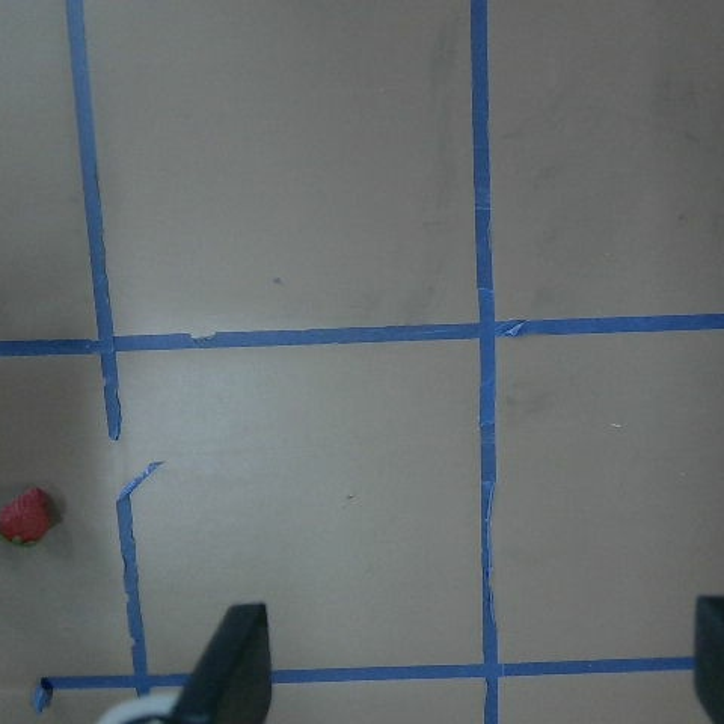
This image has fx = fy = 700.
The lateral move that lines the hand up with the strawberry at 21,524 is 269 millimeters to the left.
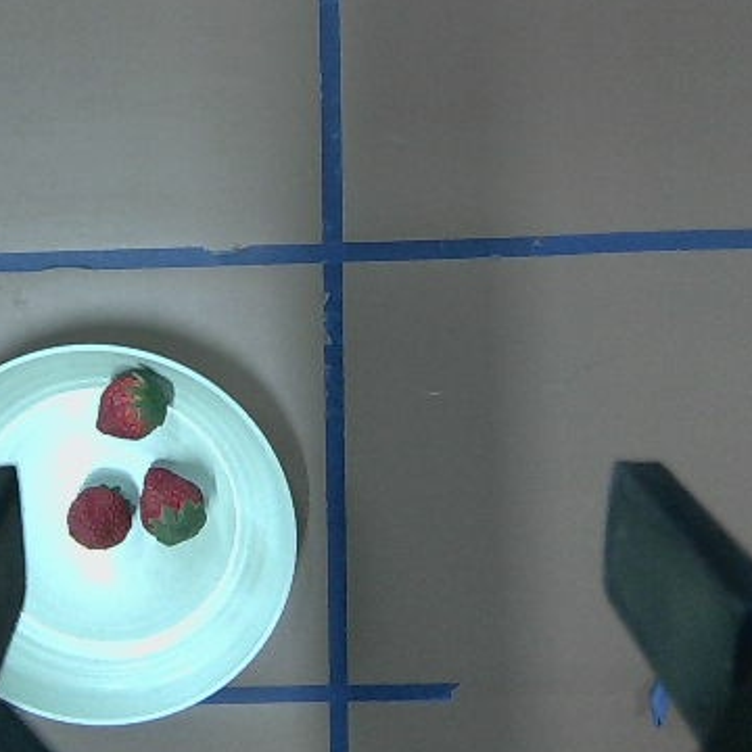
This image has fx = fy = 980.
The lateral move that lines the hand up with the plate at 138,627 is 72 millimeters to the left.
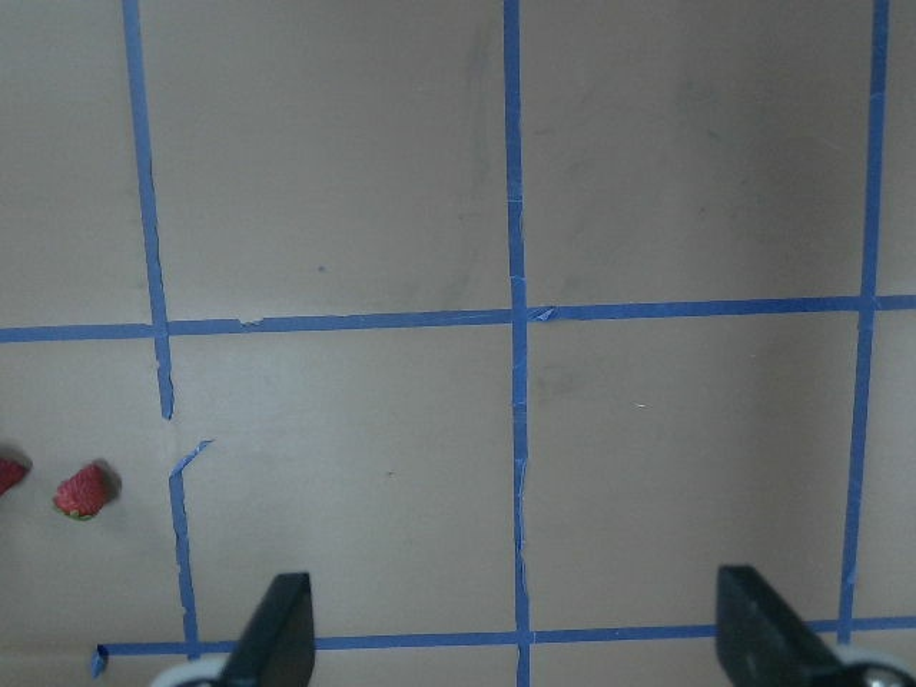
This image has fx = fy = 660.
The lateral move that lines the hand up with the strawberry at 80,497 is 269 millimeters to the left.
